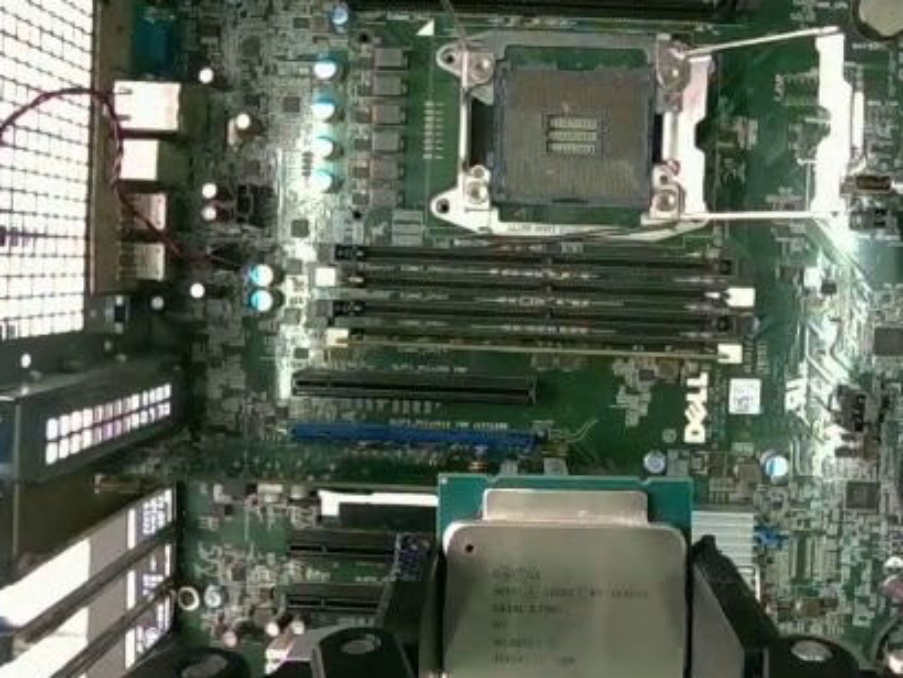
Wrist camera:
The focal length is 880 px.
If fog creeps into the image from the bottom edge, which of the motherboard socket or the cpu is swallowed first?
The cpu
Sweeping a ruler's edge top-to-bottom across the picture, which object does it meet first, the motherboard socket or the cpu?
The motherboard socket
